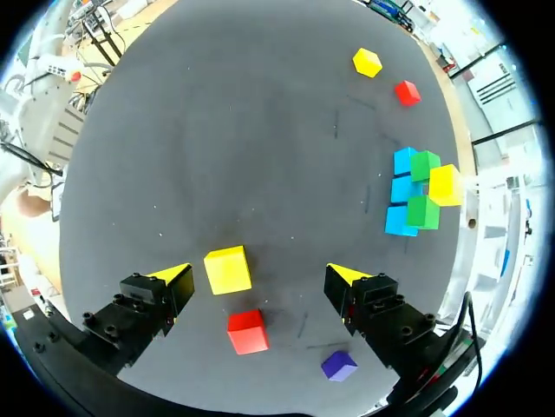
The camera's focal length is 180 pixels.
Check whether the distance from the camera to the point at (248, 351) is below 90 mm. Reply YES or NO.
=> NO
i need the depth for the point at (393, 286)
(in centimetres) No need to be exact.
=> 6 cm from the camera.
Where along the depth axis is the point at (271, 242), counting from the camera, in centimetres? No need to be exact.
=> Approximately 16 cm.
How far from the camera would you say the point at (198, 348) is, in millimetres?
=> Close to 142 mm.
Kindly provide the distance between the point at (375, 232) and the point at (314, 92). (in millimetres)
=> That's roughly 170 mm.
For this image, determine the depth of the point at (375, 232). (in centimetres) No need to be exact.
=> It's about 17 cm away.
